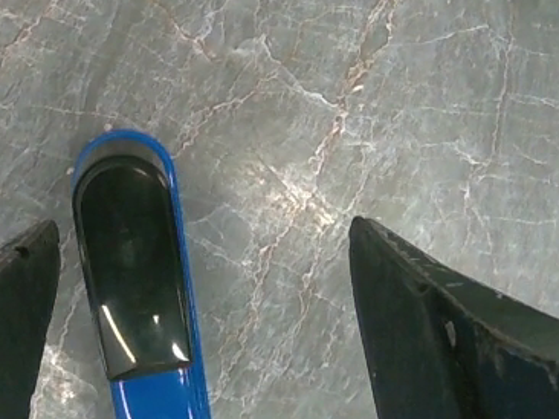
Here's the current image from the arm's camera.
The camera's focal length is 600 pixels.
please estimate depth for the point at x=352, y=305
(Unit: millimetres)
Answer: 240
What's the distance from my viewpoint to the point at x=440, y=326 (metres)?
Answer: 0.097
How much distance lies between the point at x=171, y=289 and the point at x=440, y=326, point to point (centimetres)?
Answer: 8.8
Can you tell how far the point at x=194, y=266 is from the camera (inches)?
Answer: 8.8
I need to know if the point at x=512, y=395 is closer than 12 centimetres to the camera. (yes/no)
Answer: yes
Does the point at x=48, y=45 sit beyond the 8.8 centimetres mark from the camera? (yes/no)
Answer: yes
